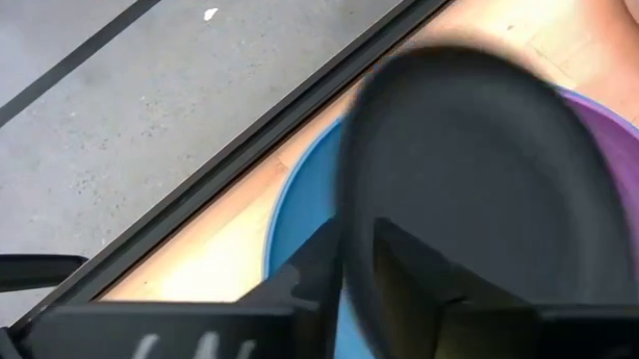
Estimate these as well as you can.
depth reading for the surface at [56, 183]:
1.23 meters.
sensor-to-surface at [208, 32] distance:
1.27 meters.
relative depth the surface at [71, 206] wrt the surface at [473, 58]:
0.98 meters.
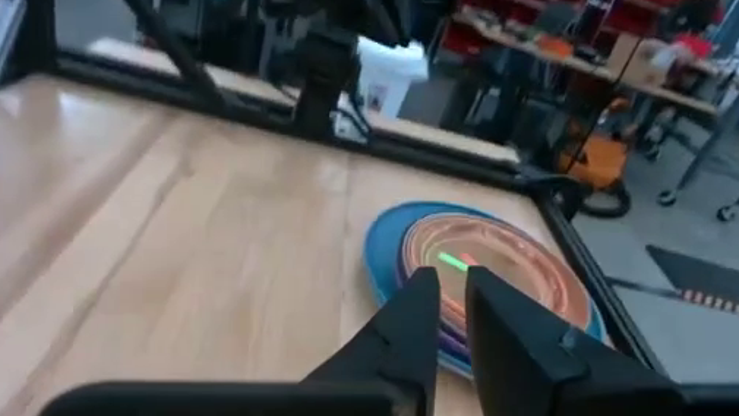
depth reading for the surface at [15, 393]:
0.30 meters.
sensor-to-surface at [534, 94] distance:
3.01 meters.
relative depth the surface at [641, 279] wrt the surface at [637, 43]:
-0.44 meters.
